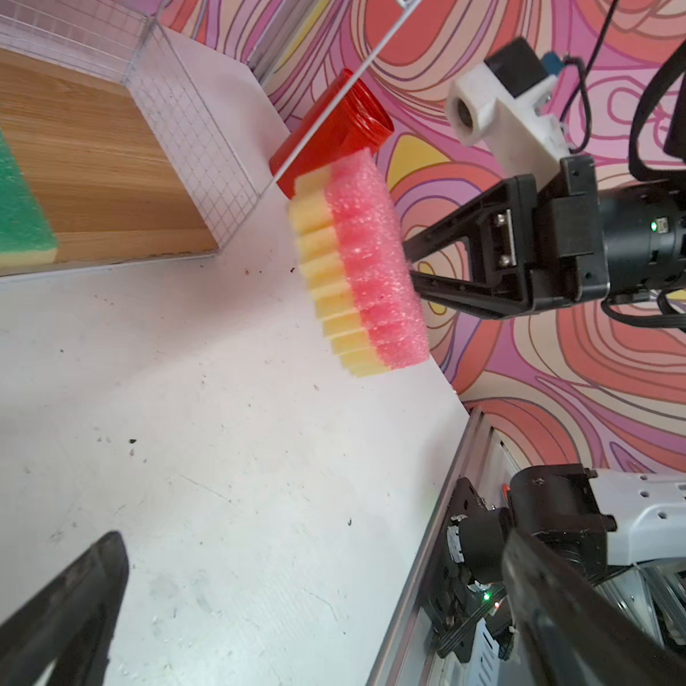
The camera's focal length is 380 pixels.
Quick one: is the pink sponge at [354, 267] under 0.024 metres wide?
No
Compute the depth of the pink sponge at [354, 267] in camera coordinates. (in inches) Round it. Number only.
7
